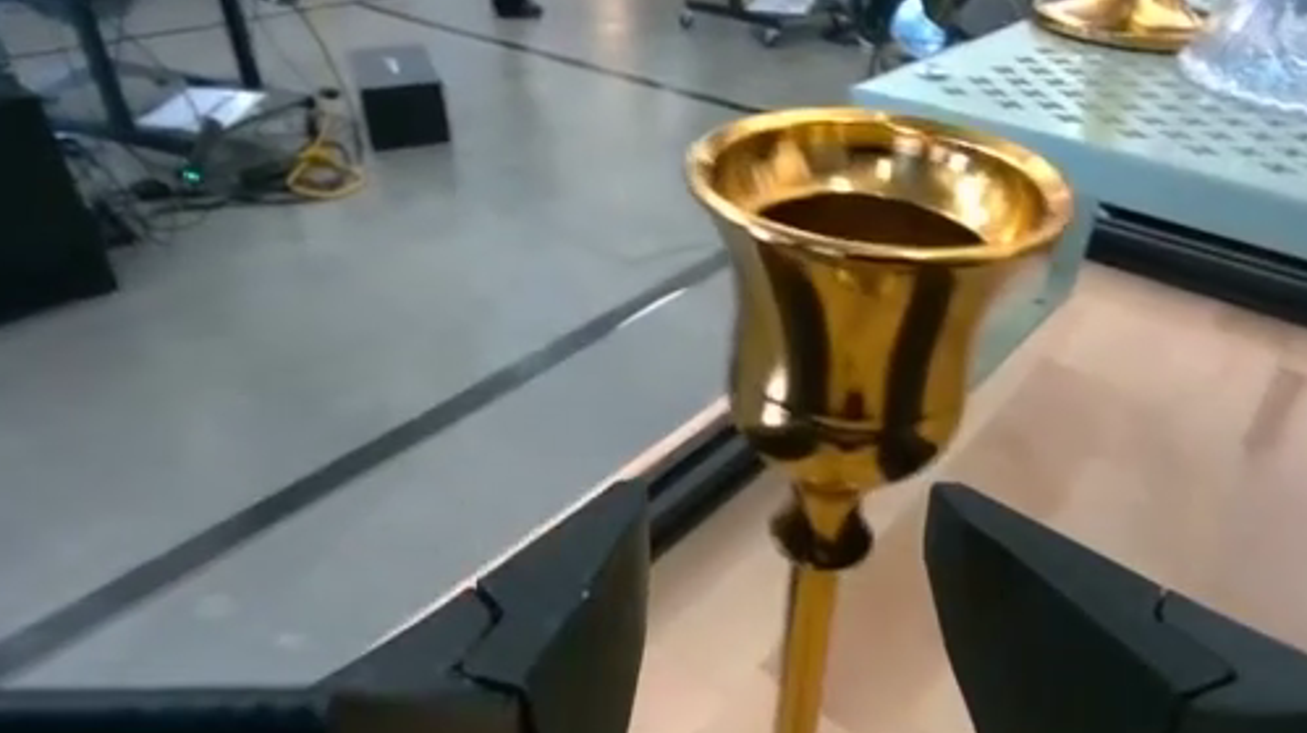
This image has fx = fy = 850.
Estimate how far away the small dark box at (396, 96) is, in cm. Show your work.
Actual span ~ 26.4 cm
Edges: (364, 102), (441, 89)
Apparent span = sqrt((441 - 364)**2 + (102 - 89)**2) = 78 px
Distance = focal length * actual span / apparent span = 850 * 26.4 / 78 = 287.7 cm
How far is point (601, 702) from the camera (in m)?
0.079
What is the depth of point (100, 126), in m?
2.720
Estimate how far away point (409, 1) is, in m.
4.506
